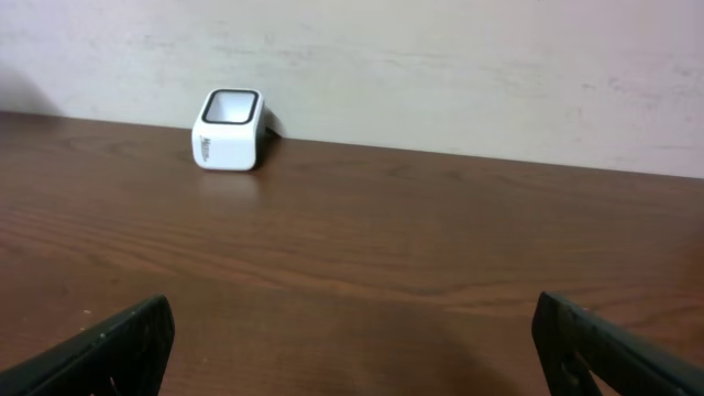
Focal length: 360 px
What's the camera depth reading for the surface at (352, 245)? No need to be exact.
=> About 379 millimetres.
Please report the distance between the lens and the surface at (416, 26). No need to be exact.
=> About 505 millimetres.
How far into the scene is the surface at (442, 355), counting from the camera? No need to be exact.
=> About 271 millimetres.
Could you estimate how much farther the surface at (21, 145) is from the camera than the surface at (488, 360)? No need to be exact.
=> About 283 millimetres.
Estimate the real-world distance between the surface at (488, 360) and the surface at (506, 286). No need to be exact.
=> About 90 millimetres.
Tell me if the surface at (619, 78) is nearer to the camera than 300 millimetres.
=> No.
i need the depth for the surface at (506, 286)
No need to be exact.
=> About 337 millimetres.
